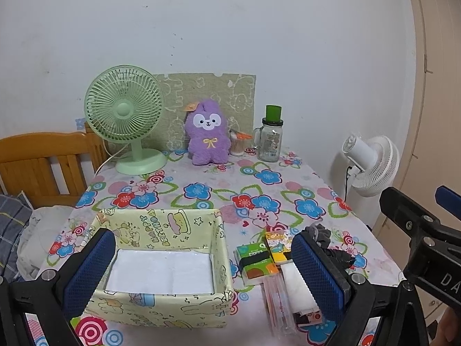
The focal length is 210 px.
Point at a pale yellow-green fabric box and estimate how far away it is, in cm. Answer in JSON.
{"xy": [165, 310], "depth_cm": 19.6}
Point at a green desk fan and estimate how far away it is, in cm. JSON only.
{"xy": [127, 114], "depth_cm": 51.2}
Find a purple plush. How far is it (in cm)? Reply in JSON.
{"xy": [208, 135], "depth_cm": 67.7}
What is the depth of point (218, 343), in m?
0.214
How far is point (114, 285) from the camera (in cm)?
28.8
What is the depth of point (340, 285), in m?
0.059
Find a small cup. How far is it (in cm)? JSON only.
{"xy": [238, 143], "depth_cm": 74.0}
